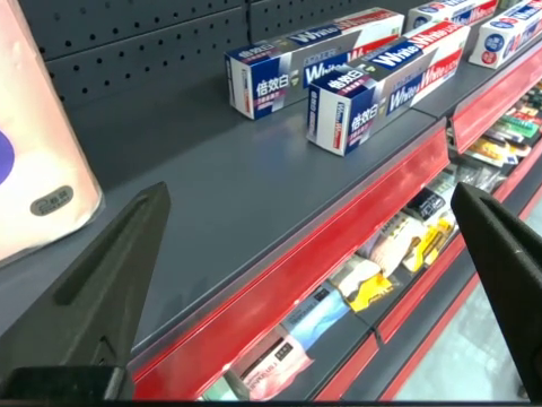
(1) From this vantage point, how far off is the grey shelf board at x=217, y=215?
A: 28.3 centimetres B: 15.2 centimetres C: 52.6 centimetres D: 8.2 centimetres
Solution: A: 28.3 centimetres
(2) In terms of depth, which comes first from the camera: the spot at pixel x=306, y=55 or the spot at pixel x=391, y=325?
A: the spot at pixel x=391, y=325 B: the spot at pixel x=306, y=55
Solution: B: the spot at pixel x=306, y=55
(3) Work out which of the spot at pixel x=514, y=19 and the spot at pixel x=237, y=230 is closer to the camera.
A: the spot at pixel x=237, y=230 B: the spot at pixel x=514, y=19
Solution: A: the spot at pixel x=237, y=230
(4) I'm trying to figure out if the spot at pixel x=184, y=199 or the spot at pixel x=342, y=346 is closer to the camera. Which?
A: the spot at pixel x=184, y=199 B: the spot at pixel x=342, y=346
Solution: A: the spot at pixel x=184, y=199
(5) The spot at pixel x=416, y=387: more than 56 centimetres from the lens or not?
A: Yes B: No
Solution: A: Yes
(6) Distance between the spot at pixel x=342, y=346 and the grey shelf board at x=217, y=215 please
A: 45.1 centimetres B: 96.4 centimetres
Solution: A: 45.1 centimetres
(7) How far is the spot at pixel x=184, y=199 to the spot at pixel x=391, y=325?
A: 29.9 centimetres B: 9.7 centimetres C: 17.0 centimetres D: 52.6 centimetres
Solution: D: 52.6 centimetres
